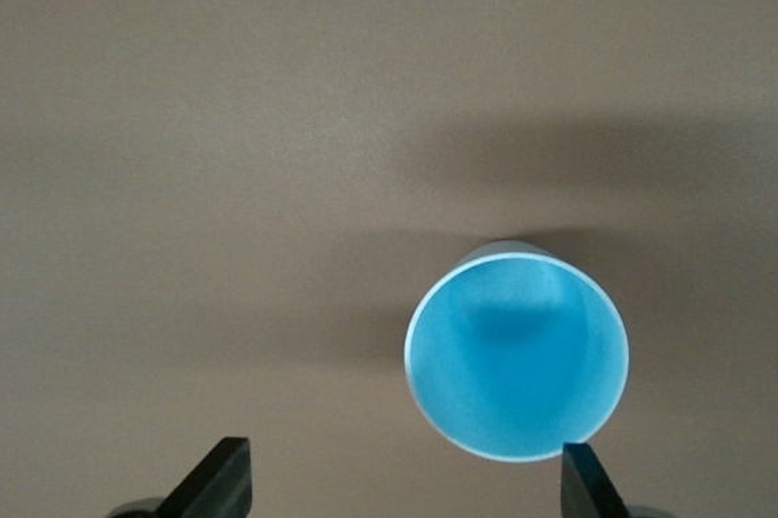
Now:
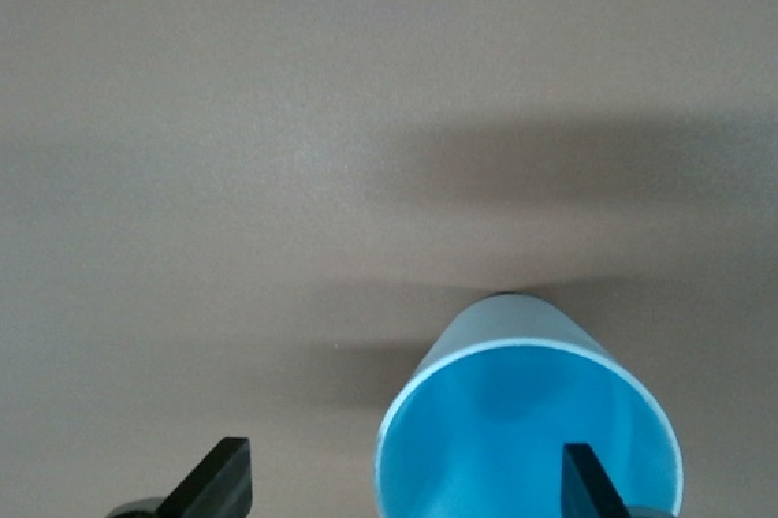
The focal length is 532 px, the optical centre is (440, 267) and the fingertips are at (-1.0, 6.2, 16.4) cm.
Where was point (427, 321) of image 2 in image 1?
[438, 265]
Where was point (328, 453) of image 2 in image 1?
[353, 378]
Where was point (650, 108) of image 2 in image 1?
[639, 107]
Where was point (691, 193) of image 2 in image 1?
[671, 177]
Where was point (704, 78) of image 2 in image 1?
[687, 83]
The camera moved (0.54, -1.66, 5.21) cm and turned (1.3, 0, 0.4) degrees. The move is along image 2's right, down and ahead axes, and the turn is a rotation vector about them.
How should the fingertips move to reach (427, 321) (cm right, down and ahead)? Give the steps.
In image 1: (438, 265)
Lens distortion: small
With the camera's turn undone = (438, 265) rotated by (-1.3, 0, -0.4) degrees = (438, 277)
Parallax in y = 277 - 321 = -44 px
Pixels from centre = 277 - 267 = 10 px
Depth = (focal length * move down - pixels from centre * move ahead) / parallax = (532 * (-1.66) - 10 * 5.21) / (-44) = (-883.12 - 52.1) / (-44) = -935.22 / (-44) = 21.3 cm
Right of the camera = (x - centre x) * depth / focal length = (427 - 440) * 21.3 / 532 = -0.5 cm
Down from the camera = (y - centre y) * depth / focal length = (321 - 267) * 21.3 / 532 = 2.2 cm
From the fingertips = (right, down, depth) - fingertips = (-0.5, 2.2, 21.3) - (-1.0, 6.2, 16.4) = (0.5, -4.0, 4.9) cm
Between the fingers? no
